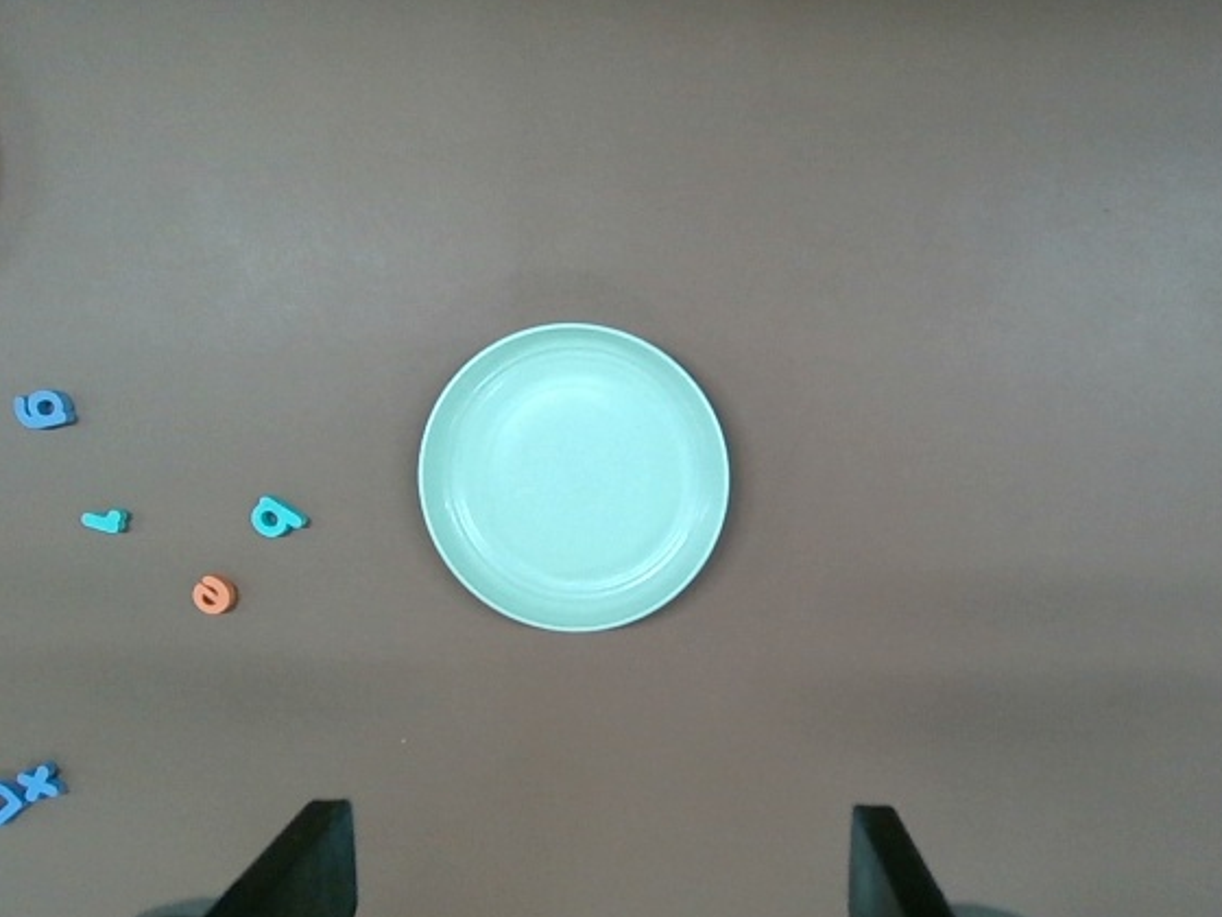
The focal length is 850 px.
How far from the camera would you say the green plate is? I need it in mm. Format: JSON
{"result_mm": 559}
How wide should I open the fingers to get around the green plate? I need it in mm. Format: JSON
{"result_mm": 198}
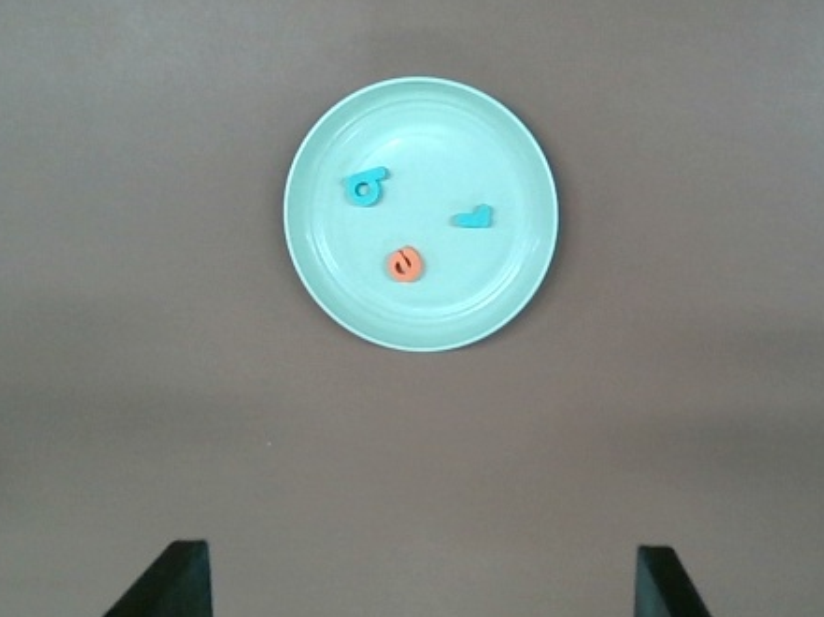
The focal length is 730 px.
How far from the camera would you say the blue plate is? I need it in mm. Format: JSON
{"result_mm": 539}
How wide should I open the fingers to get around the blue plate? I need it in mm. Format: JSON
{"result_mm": 198}
